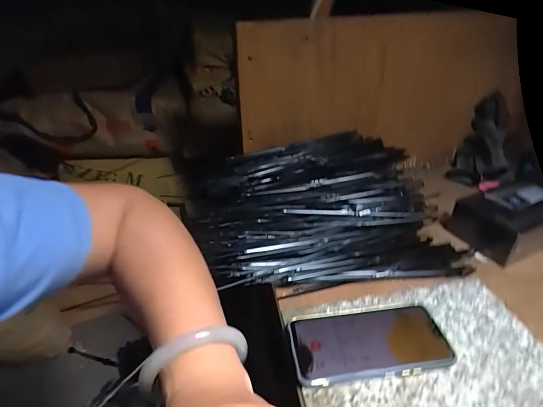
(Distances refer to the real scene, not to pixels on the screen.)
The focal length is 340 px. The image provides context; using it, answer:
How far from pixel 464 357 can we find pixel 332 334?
5.20 inches

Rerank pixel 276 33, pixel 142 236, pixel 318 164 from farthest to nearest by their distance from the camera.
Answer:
pixel 318 164 → pixel 276 33 → pixel 142 236

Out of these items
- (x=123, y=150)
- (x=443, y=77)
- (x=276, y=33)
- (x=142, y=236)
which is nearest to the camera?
(x=142, y=236)

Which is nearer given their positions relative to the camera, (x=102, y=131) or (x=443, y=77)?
(x=443, y=77)

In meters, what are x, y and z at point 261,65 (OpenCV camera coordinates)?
(-0.018, -0.243, 0.592)

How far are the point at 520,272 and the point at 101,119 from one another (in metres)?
1.10

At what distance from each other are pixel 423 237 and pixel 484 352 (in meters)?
0.19

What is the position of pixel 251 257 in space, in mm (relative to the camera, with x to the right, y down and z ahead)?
(-27, 74, 452)

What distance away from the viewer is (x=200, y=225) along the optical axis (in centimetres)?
50.9

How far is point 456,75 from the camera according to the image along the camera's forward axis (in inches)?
26.82

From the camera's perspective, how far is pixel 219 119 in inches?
41.41

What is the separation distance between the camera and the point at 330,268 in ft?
1.50

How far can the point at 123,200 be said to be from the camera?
0.30m

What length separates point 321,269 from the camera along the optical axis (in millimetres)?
455

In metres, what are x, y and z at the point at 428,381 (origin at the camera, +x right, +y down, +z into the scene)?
(0.149, 0.168, 0.317)

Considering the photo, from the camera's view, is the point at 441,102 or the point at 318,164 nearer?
the point at 318,164

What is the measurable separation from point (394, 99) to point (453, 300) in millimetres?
428

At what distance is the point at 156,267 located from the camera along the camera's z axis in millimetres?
294

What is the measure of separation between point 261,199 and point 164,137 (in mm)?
720

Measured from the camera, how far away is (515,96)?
2.387 ft

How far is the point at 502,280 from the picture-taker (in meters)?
0.46

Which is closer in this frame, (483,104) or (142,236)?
(142,236)

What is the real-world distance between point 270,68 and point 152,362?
0.54 meters
